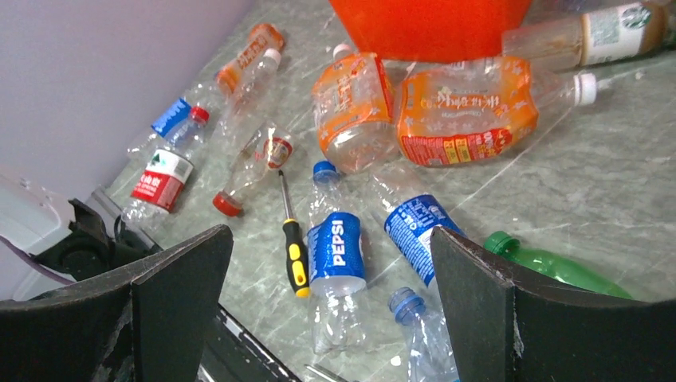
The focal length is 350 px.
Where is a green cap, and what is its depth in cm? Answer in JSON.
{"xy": [501, 243], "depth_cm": 30.9}
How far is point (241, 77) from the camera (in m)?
0.59
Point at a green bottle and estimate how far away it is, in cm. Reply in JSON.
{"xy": [548, 263], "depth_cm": 27.0}
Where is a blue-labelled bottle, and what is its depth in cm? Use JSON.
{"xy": [334, 234], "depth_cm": 36.9}
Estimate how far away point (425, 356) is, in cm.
30.9
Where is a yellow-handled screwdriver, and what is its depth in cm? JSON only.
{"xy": [296, 250], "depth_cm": 40.7}
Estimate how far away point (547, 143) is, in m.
0.37
